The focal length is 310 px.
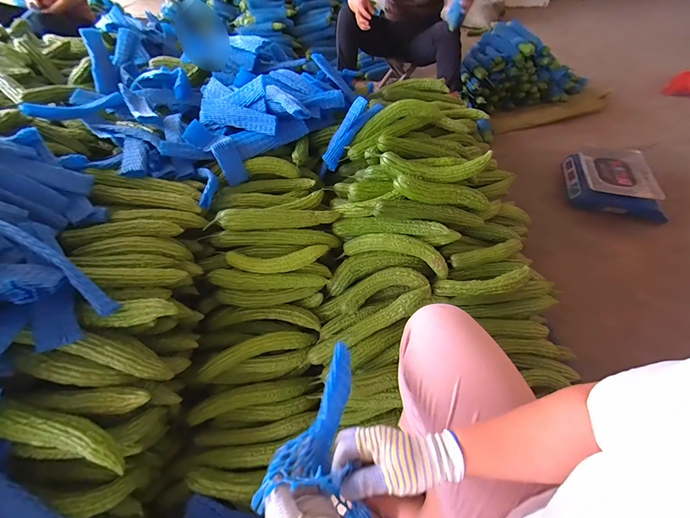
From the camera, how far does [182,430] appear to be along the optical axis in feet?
2.317

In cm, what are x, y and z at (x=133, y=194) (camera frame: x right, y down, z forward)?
(-49.0, -15.0, 71.5)

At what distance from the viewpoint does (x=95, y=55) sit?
996 millimetres

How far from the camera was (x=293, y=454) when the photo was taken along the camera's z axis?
0.360 metres

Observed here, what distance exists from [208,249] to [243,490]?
20.13 inches

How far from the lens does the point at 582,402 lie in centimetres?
34.1

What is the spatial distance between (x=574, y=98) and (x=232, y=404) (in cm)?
188.5

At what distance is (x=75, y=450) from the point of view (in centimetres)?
47.2

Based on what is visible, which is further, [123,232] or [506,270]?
[506,270]

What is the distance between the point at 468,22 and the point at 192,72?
7.151ft

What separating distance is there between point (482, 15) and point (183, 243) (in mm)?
2463

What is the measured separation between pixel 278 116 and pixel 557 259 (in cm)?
114.0

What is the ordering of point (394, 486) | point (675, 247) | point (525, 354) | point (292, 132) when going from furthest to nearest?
point (675, 247) → point (292, 132) → point (525, 354) → point (394, 486)

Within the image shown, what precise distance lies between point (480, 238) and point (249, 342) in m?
0.622

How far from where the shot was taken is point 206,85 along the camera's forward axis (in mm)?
891

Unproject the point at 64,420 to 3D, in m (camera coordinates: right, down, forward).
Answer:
(-0.428, 0.246, 0.471)

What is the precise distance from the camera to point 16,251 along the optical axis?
1.738 feet

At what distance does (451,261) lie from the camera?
71.8 cm

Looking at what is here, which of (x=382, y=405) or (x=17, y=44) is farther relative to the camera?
(x=17, y=44)

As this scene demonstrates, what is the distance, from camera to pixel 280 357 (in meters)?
0.711

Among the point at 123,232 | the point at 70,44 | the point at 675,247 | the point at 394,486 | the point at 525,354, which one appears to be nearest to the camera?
the point at 394,486

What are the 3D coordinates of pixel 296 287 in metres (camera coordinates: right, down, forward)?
(-0.111, 0.065, 0.711)

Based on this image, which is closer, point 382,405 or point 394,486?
point 394,486
